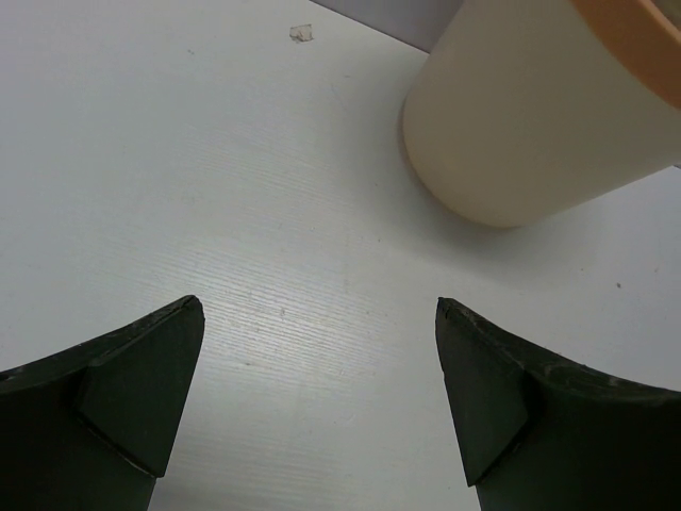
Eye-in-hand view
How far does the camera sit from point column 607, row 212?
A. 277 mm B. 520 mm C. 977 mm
B.
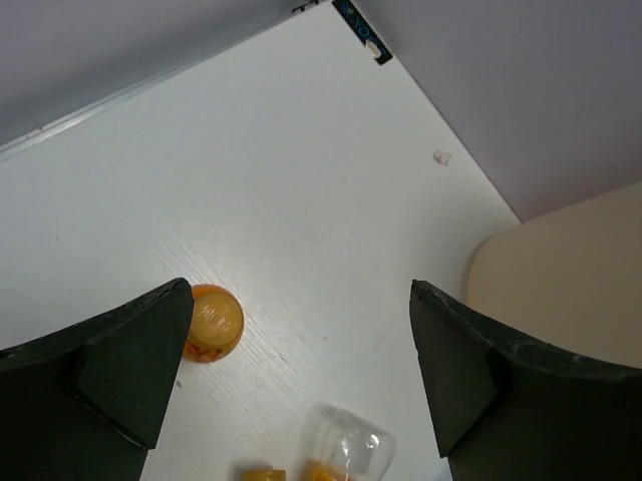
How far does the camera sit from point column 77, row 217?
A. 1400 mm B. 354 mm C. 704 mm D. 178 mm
B.
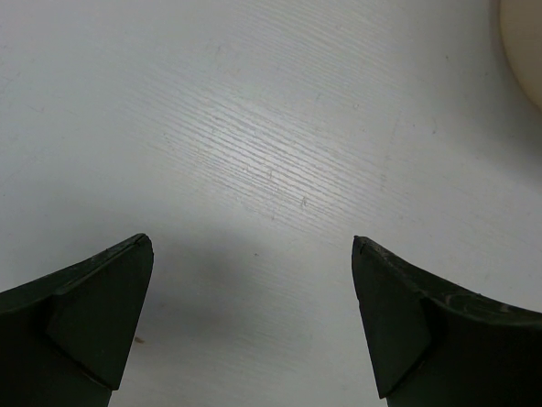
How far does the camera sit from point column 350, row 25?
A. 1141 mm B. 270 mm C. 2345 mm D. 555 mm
B.
